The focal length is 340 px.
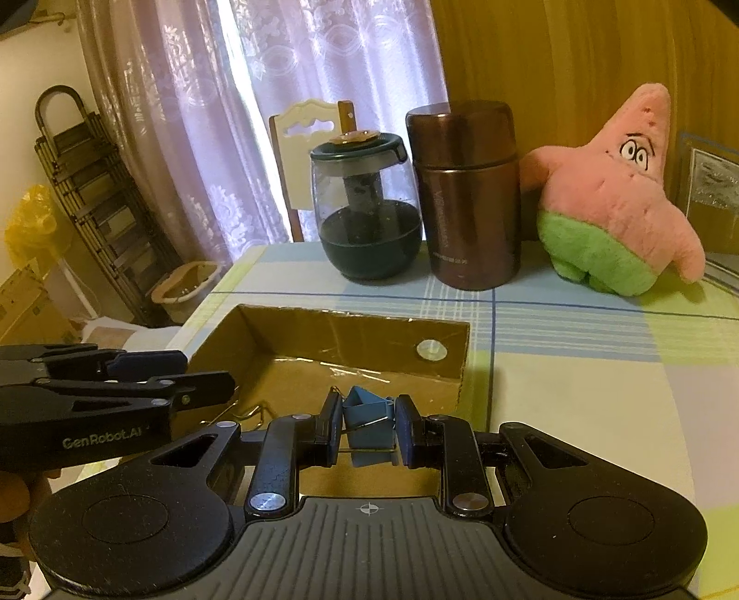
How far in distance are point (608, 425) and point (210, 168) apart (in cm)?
168.1

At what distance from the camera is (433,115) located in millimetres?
279

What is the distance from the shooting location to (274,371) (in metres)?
0.323

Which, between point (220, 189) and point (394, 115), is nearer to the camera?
point (394, 115)

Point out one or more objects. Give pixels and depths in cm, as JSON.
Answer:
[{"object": "blue binder clip", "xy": [369, 423], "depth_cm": 12.1}, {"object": "open cardboard box", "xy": [323, 333], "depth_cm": 29.7}]

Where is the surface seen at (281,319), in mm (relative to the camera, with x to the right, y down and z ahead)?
(-78, 0, 303)

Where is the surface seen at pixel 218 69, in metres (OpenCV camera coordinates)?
(-0.612, -1.023, 1.043)

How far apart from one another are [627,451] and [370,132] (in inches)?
15.29

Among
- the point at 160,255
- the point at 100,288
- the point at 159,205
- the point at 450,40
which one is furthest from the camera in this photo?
the point at 160,255

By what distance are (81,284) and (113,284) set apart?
0.696 feet

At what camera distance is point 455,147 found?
28.6 cm

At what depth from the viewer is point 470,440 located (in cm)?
8.2

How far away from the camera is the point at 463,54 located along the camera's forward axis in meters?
0.289

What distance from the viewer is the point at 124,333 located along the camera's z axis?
97.8 centimetres

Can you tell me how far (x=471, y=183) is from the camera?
302mm

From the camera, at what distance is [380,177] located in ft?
1.140

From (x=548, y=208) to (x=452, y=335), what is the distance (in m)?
0.186

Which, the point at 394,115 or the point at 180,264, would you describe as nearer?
the point at 394,115
